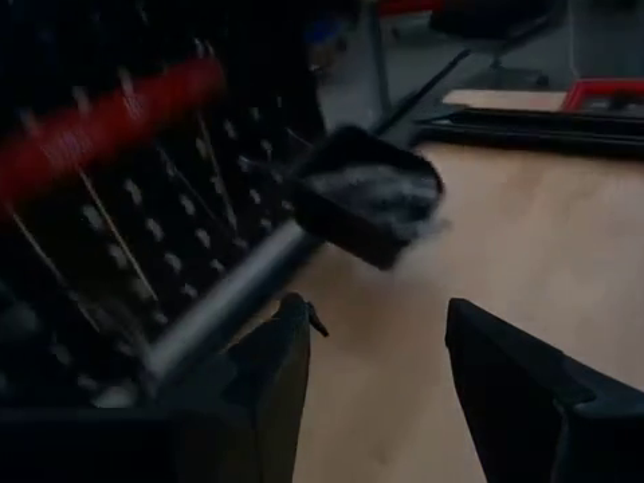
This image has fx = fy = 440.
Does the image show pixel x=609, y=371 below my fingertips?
yes

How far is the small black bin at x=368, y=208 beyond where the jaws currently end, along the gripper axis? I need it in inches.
9.2 inches

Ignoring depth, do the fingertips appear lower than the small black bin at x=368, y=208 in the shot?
yes

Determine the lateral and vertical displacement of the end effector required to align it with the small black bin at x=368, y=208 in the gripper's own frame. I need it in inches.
0.5 inches to the right, then 1.3 inches down

